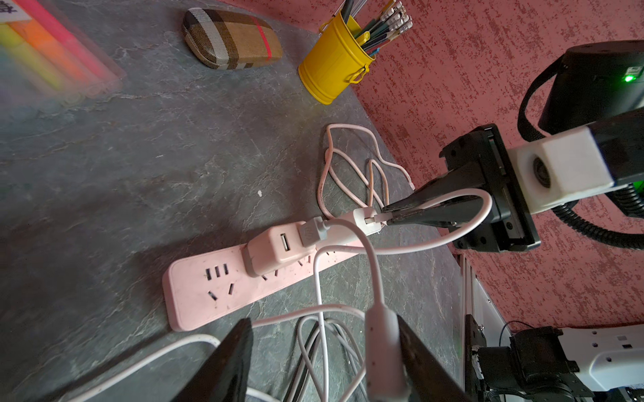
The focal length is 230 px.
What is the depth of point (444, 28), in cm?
53.5
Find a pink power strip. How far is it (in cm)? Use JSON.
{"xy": [209, 286], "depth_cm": 16.0}
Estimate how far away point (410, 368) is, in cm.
7.2
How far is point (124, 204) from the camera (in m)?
0.169
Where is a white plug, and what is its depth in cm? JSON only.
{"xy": [276, 249], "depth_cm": 15.6}
